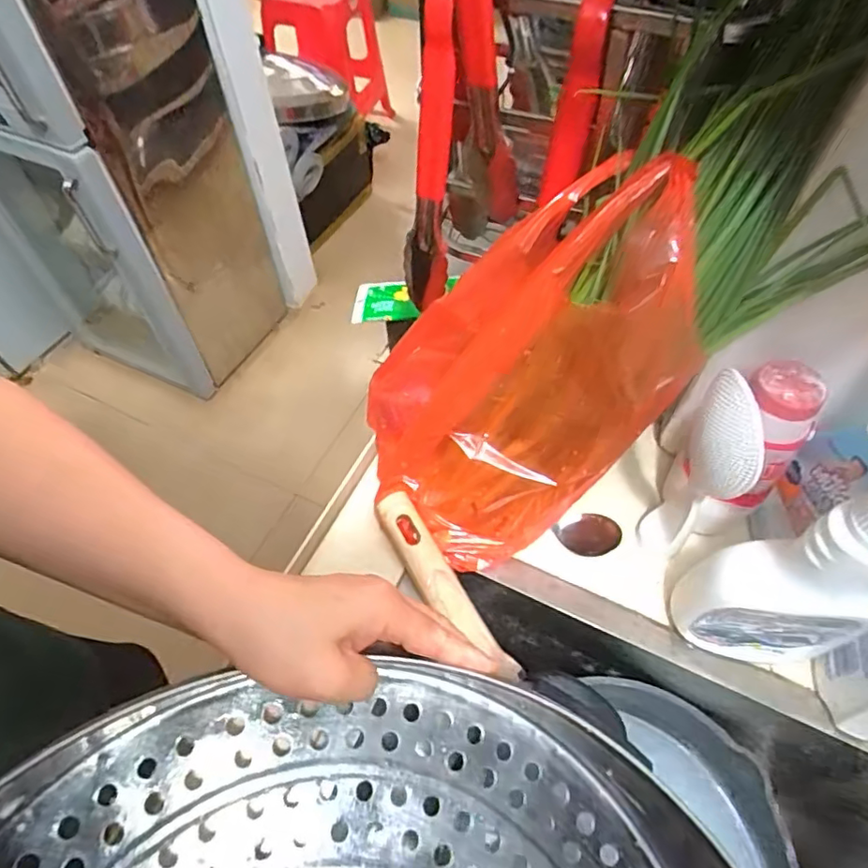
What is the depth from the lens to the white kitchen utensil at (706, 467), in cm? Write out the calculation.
Edge pixels: (746, 381), (655, 558)
True size across the line of sight ≈ 13.2 cm
Size in the image = sqrt((746 - 655)^2 + (558 - 381)^2) = 199 px
Focal length ≈ 570 px
Distance = focal length * true size / size in the image = 570 * 13.2 / 199 = 37.8 cm
